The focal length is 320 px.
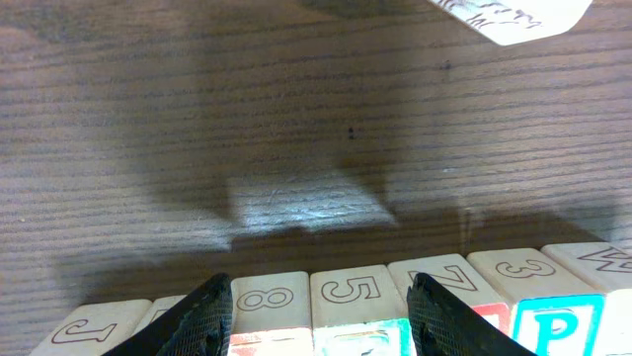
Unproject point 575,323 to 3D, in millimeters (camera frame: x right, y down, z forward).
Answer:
(81, 45, 99)

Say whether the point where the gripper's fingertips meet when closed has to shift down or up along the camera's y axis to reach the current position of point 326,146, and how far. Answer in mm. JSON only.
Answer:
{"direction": "up", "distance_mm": 45}

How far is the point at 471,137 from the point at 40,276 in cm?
16.5

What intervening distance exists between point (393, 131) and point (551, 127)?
0.189ft

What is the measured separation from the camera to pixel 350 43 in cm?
10.2

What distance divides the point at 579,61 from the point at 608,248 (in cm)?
7.1

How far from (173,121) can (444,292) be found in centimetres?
9.6

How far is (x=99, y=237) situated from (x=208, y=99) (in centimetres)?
6.5

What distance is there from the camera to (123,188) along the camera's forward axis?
110 mm

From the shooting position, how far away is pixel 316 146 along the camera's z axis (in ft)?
0.362

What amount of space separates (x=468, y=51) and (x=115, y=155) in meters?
0.123

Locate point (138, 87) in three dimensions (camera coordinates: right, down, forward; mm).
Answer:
(-57, -29, 102)

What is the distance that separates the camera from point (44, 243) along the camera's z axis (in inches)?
4.49

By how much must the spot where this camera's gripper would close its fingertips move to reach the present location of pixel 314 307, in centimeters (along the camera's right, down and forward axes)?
(0.0, 0.8, 0.8)

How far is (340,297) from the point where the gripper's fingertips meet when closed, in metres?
0.015

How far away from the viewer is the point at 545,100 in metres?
0.111

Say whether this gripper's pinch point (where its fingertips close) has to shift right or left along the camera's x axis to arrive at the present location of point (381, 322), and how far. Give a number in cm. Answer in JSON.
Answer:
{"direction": "right", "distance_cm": 2.0}

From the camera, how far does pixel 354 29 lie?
10.1cm

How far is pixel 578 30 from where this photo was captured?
105 millimetres

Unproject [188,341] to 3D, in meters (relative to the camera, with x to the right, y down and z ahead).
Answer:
(-0.028, 0.035, 0.069)

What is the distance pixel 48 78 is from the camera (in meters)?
0.099

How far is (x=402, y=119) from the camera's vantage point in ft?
0.359
